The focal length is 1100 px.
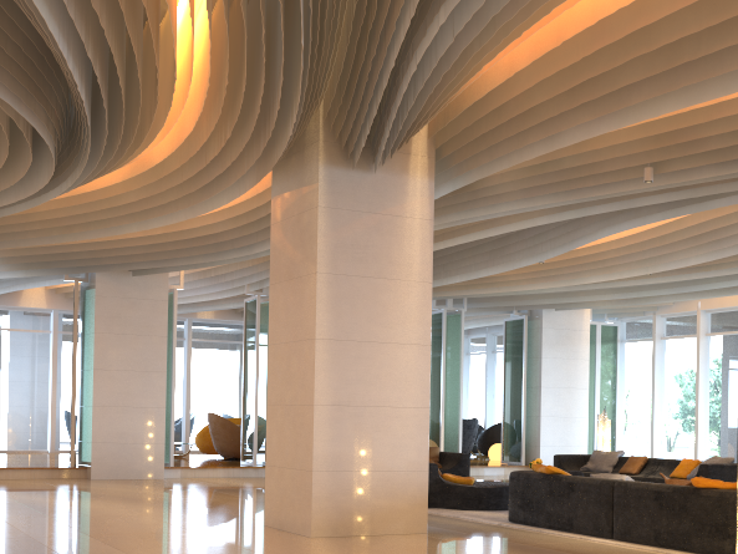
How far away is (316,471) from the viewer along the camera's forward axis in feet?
33.9

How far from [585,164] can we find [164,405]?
34.5 ft

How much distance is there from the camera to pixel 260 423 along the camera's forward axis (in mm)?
21305

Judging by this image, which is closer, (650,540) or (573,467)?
(650,540)

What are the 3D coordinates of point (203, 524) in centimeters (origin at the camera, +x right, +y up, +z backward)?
(-172, -256, -1135)

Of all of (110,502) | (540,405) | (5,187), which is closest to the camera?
(5,187)

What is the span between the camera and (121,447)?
62.6ft

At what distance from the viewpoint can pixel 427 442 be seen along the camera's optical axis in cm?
1086

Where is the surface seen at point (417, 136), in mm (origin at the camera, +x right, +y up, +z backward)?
(489, 1380, -11170)

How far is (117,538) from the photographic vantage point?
9.98m

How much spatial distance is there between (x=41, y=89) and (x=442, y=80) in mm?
3255

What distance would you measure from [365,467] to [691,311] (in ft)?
45.9

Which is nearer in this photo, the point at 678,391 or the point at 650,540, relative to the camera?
the point at 650,540

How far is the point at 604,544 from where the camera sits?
9.97 metres

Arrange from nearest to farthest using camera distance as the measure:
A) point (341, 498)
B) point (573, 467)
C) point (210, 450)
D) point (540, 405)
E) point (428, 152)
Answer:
point (341, 498)
point (428, 152)
point (573, 467)
point (540, 405)
point (210, 450)

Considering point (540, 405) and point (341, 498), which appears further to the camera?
point (540, 405)

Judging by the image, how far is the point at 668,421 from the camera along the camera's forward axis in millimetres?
23162

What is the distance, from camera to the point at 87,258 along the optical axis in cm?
1890

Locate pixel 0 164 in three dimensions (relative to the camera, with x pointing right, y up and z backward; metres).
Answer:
(-3.83, 1.14, -12.02)

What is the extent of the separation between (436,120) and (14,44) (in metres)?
4.00

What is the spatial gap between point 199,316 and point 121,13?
746 inches

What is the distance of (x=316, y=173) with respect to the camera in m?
10.7

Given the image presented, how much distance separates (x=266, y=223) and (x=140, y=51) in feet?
20.3
